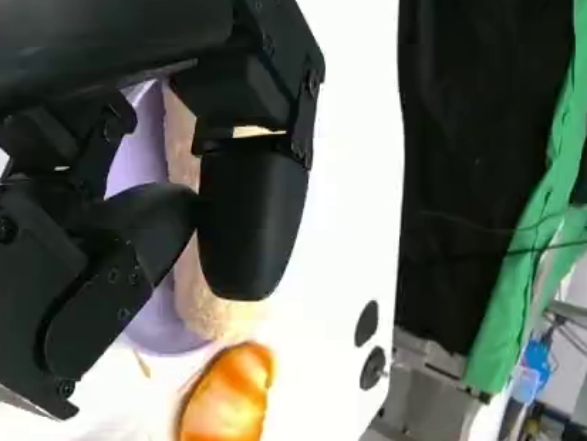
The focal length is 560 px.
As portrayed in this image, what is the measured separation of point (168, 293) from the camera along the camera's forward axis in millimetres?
347

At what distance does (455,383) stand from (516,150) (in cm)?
43.0

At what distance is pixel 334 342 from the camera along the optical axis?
0.59m

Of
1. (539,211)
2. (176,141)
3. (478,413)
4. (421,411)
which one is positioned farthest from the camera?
(421,411)

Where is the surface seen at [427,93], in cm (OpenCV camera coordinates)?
(20.1, -19.4, 86.0)

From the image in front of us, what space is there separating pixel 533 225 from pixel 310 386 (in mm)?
480

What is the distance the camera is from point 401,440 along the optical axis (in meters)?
1.25

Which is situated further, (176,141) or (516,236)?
(516,236)

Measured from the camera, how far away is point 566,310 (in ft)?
4.35

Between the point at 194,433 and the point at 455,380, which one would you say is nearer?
the point at 194,433

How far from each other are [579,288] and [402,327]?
3.193ft

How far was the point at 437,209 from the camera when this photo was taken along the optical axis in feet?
3.05

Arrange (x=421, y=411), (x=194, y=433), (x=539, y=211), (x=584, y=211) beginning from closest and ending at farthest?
(x=194, y=433) < (x=539, y=211) < (x=584, y=211) < (x=421, y=411)

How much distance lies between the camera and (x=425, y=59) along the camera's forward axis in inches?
33.14

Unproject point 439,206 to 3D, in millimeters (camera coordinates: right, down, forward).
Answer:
(233, -23, 925)

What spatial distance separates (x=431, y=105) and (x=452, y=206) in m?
0.17

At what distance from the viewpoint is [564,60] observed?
0.77 meters

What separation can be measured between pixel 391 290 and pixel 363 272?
0.333 ft

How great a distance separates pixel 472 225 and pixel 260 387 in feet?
1.94

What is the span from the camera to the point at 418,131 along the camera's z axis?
895 millimetres

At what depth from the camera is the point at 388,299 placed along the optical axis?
68.9cm

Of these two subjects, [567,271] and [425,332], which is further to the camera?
[567,271]

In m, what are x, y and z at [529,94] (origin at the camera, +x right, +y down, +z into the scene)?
(0.327, -0.177, 0.800)
